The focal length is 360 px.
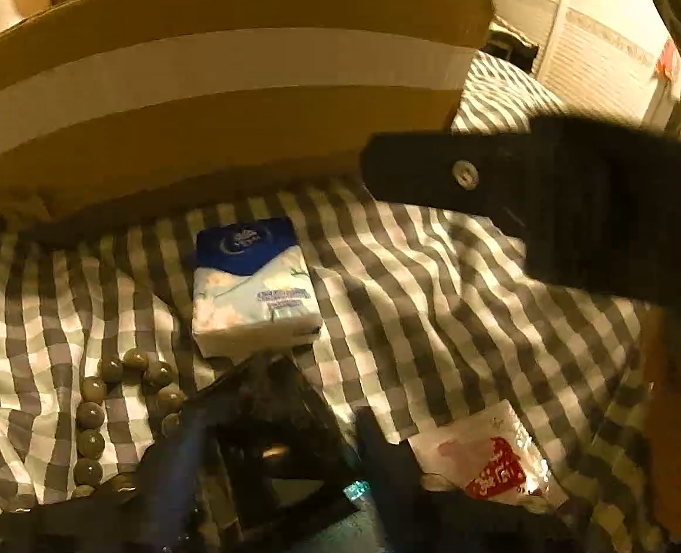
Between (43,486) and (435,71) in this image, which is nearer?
(43,486)

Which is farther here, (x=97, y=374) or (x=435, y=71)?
(x=435, y=71)

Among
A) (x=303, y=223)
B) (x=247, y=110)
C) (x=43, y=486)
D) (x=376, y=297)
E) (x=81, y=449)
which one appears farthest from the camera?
(x=303, y=223)

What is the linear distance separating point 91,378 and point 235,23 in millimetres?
155

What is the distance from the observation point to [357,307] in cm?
17.4

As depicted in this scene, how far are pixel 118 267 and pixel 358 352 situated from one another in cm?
13.6

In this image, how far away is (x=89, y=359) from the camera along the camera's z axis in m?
0.125

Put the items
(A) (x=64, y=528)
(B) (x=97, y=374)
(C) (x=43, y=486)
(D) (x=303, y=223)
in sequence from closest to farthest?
(A) (x=64, y=528) < (C) (x=43, y=486) < (B) (x=97, y=374) < (D) (x=303, y=223)

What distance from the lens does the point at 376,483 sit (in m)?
0.084

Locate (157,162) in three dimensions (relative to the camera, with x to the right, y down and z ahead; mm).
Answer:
(-85, -58, 152)

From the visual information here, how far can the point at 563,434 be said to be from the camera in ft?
0.459

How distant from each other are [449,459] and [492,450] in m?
0.022

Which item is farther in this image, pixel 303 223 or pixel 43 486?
pixel 303 223

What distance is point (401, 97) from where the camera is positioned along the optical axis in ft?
0.585

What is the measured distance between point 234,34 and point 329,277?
0.123 meters

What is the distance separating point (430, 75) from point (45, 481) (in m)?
0.253

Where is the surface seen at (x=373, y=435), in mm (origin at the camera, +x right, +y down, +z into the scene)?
(11, 46, 98)

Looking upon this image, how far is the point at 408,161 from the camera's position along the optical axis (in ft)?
0.275

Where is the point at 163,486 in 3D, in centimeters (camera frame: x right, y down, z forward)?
(-4.0, 4.9, 6.7)

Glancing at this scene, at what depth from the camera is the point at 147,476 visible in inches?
2.67

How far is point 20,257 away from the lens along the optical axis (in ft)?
0.454

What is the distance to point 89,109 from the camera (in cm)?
11.0
